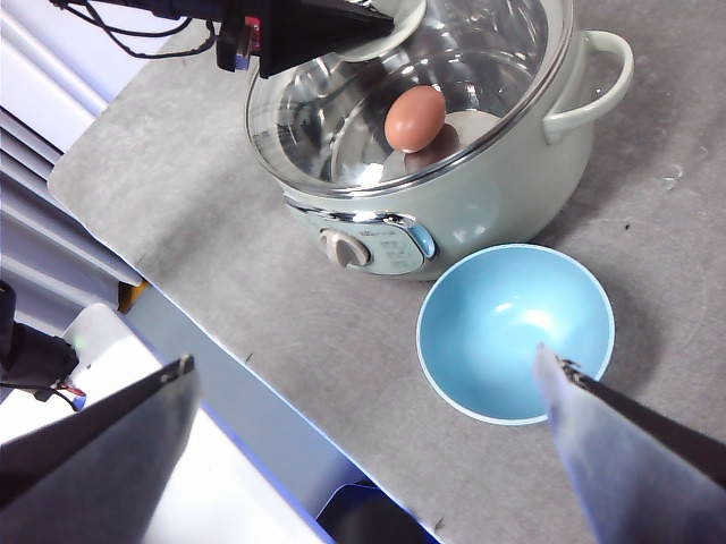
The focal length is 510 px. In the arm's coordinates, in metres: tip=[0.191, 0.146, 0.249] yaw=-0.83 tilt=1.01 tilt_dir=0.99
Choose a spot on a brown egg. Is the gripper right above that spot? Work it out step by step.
Brown egg: at (414, 117)
Going straight down, the gripper lands at: (505, 513)
Gap right in the picture ≈ -0.017 m
Gap up in the picture ≈ 0.263 m
Picture right, in the arm's axes = (cos(yaw), sin(yaw)) = (cos(-0.83), sin(-0.83)) = (0.675, -0.738)
Picture up, in the arm's axes = (-sin(yaw), cos(yaw)) = (0.738, 0.675)
Move = gap right * picture right + gap up * picture up = -0.017 * (0.675, -0.738) + 0.263 * (0.738, 0.675) = (0.183, 0.190) m
Target = tip + move = (0.191, 0.146) + (0.183, 0.190) = (0.374, 0.336) m
Distance to move = sqrt(0.183^2 + 0.190^2) = 0.264 m
Lined up (within 0.02 m)? 0.264 >= 0.02, so no
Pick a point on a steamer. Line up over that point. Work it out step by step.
Steamer: at (488, 193)
Going straight down, the gripper lands at: (505, 513)
Gap right in the picture ≈ 0.028 m (measured parallel to the ground, though from here the point appears left of the landing spot)
Gap up in the picture ≈ 0.167 m
Picture right, in the arm's axes = (cos(yaw), sin(yaw)) = (cos(-0.83), sin(-0.83)) = (0.675, -0.738)
Picture up, in the arm's axes = (-sin(yaw), cos(yaw)) = (0.738, 0.675)
Move = gap right * picture right + gap up * picture up = 0.028 * (0.675, -0.738) + 0.167 * (0.738, 0.675) = (0.142, 0.092) m
Target = tip + move = (0.191, 0.146) + (0.142, 0.092) = (0.333, 0.238) m
Distance to move = sqrt(0.142^2 + 0.092^2) = 0.169 m
Already lined up (within 0.02 m)? 0.169 >= 0.02, so no
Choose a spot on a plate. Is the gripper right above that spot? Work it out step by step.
Plate: at (516, 330)
Going straight down, the gripper lands at: (505, 513)
Gap right in the picture ≈ 0.026 m
Gap up in the picture ≈ 0.116 m
Picture right, in the arm's axes = (cos(yaw), sin(yaw)) = (cos(-0.83), sin(-0.83)) = (0.675, -0.738)
Picture up, in the arm's axes = (-sin(yaw), cos(yaw)) = (0.738, 0.675)
Move = gap right * picture right + gap up * picture up = 0.026 * (0.675, -0.738) + 0.116 * (0.738, 0.675) = (0.103, 0.059) m
Target = tip + move = (0.191, 0.146) + (0.103, 0.059) = (0.294, 0.205) m
Distance to move = sqrt(0.103^2 + 0.059^2) = 0.119 m
Lined up (within 0.02 m)? 0.119 >= 0.02, so no
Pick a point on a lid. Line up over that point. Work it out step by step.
Lid: at (329, 102)
Going straight down, the gripper lands at: (505, 513)
Gap right in the picture ≈ -0.089 m
Gap up in the picture ≈ 0.305 m
Picture right, in the arm's axes = (cos(yaw), sin(yaw)) = (cos(-0.83), sin(-0.83)) = (0.675, -0.738)
Picture up, in the arm's axes = (-sin(yaw), cos(yaw)) = (0.738, 0.675)
Move = gap right * picture right + gap up * picture up = -0.089 * (0.675, -0.738) + 0.305 * (0.738, 0.675) = (0.165, 0.272) m
Target = tip + move = (0.191, 0.146) + (0.165, 0.272) = (0.356, 0.418) m
Distance to move = sqrt(0.165^2 + 0.272^2) = 0.318 m
Already lined up (within 0.02 m)? 0.318 >= 0.02, so no
